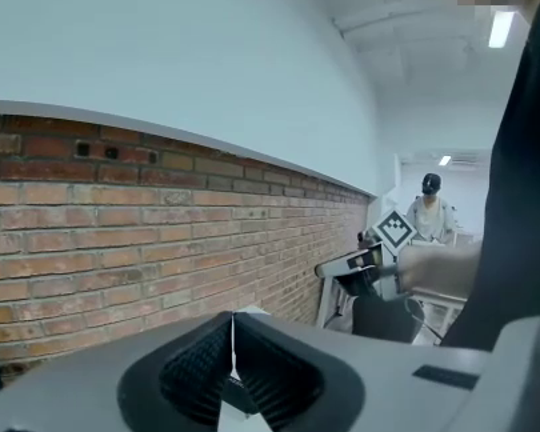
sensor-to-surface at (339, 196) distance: 1.83 m
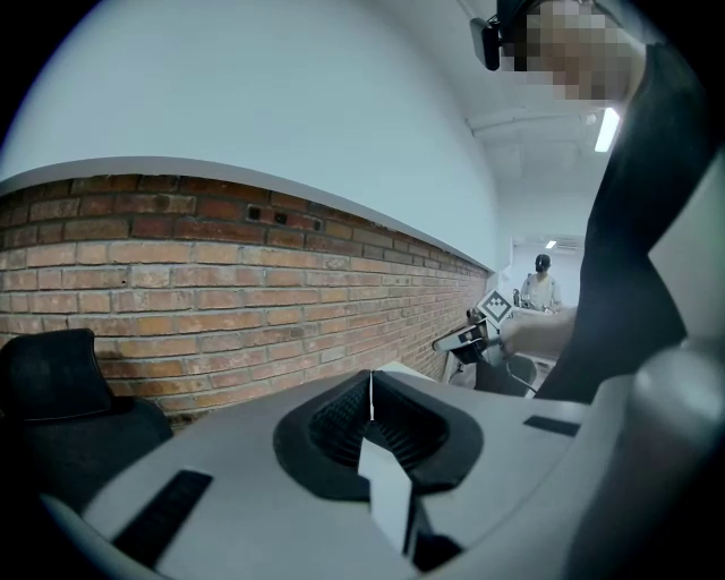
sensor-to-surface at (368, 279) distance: 0.72 m
